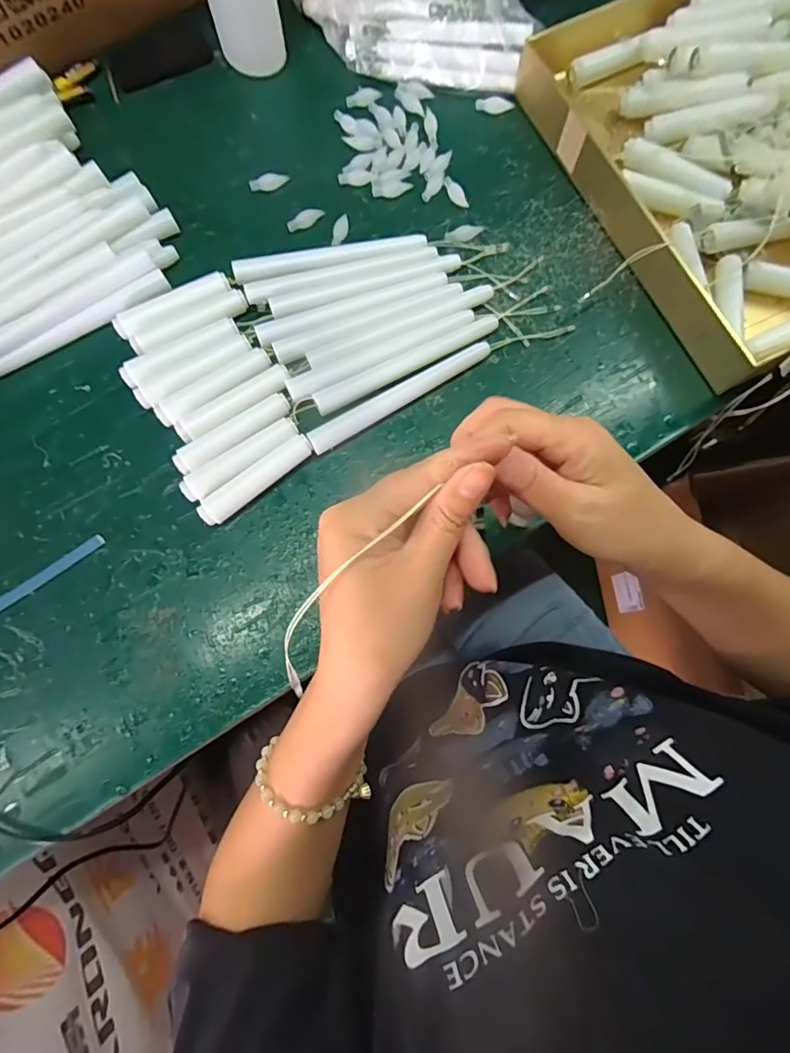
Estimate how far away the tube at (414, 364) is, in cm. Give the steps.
Endpoints: (315, 406), (498, 322)
True size ~ 14.9 cm
Size in the image = sqrt((498 - 315)**2 + (406 - 322)**2) = 201 px
Focal length ~ 490 px
Distance from the camera = focal length * true size / size in the image = 490 * 14.9 / 201 = 36.3 cm
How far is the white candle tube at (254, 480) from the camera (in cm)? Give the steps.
Endpoints: (202, 519), (310, 442)
True size ~ 9.3 cm
Size in the image = sqrt((310 - 202)**2 + (519 - 442)**2) = 133 px
Distance from the camera = focal length * true size / size in the image = 490 * 9.3 / 133 = 34.3 cm
